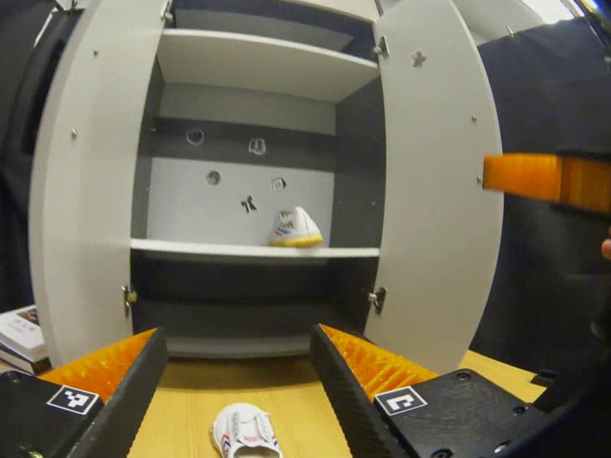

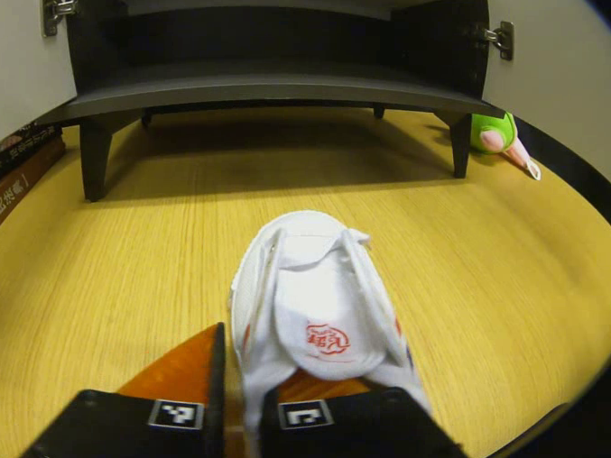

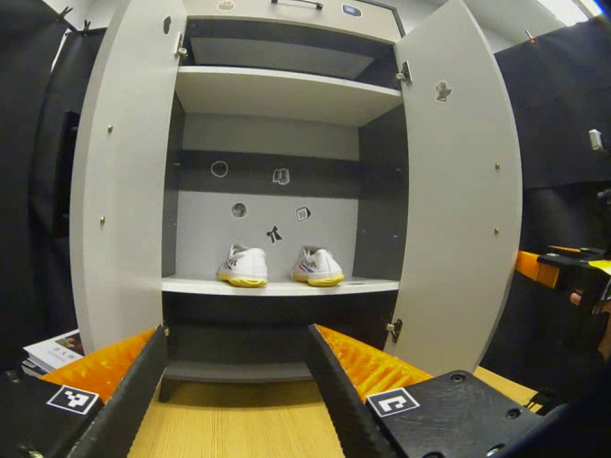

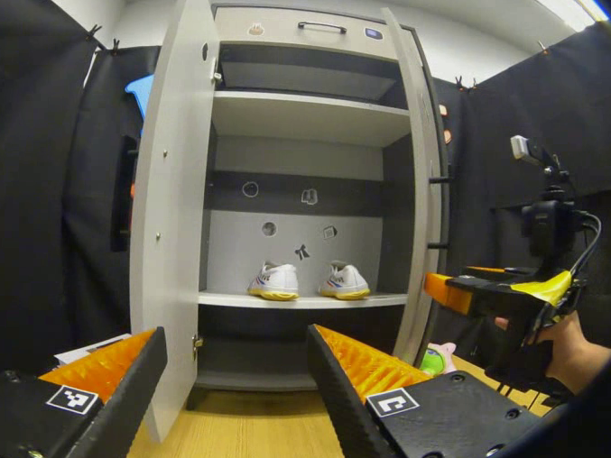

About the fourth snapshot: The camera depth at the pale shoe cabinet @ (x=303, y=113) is 0.593 m.
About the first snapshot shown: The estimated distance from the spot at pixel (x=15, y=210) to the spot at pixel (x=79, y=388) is 0.968 m.
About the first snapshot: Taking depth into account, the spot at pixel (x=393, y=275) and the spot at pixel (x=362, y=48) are 0.588 m apart.
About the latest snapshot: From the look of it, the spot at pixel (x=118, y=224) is 0.259 m from the camera.
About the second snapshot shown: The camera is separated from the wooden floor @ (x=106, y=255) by 0.201 m.
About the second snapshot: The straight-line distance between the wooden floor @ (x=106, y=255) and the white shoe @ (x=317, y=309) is 0.179 m.
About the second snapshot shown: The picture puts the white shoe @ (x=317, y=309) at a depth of 0.169 m.
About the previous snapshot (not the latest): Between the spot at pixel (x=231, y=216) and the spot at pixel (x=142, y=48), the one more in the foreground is the spot at pixel (x=142, y=48).
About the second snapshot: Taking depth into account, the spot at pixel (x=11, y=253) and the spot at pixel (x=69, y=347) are 0.149 m apart.
